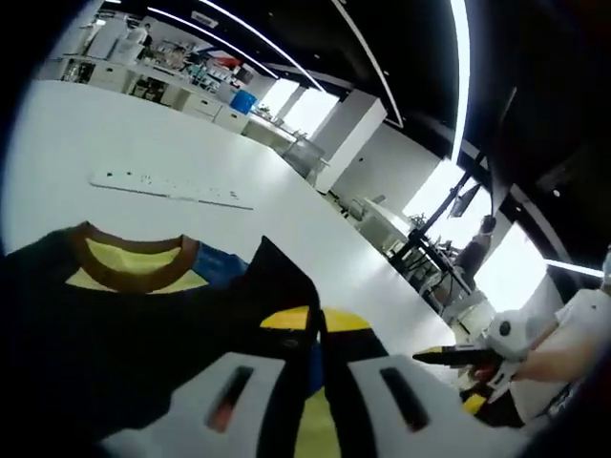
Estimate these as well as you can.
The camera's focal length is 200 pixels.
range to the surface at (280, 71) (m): 5.52
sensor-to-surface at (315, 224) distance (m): 0.50
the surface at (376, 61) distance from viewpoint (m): 2.44
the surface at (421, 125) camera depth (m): 3.76
